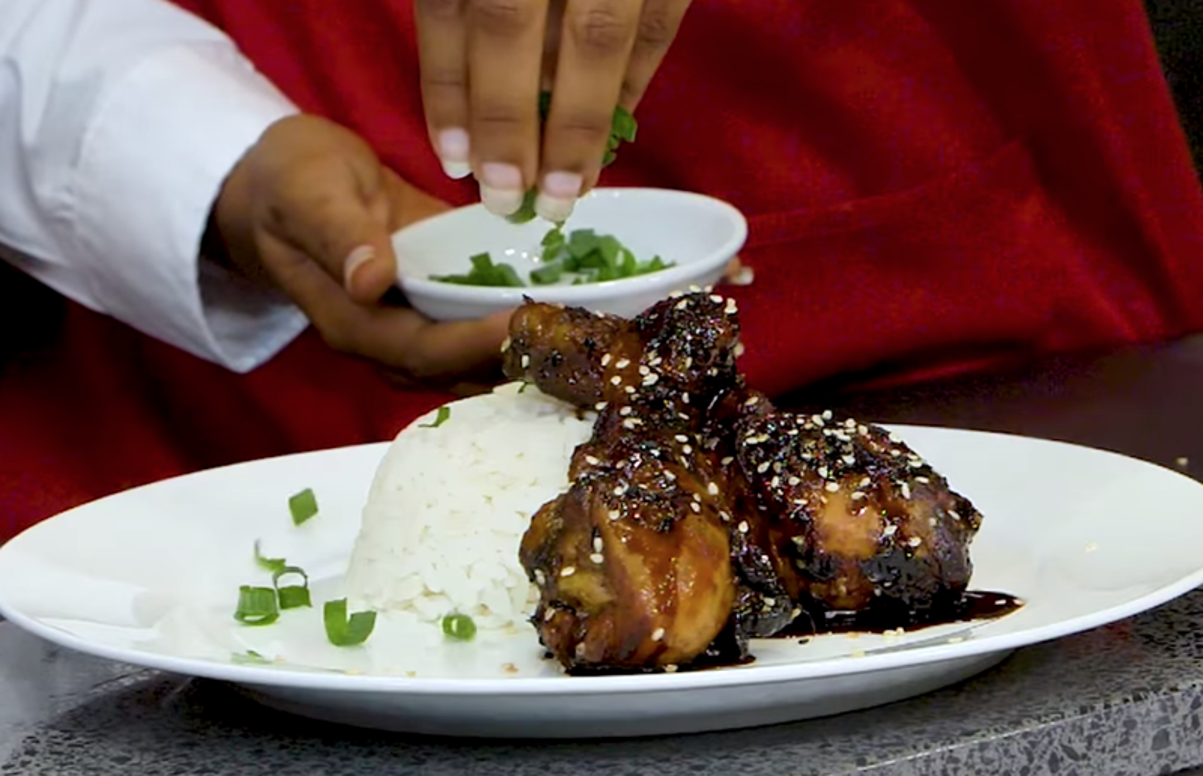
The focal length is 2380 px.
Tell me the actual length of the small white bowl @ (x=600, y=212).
11.2 cm.
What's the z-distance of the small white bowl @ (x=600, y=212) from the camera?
77.4 cm.
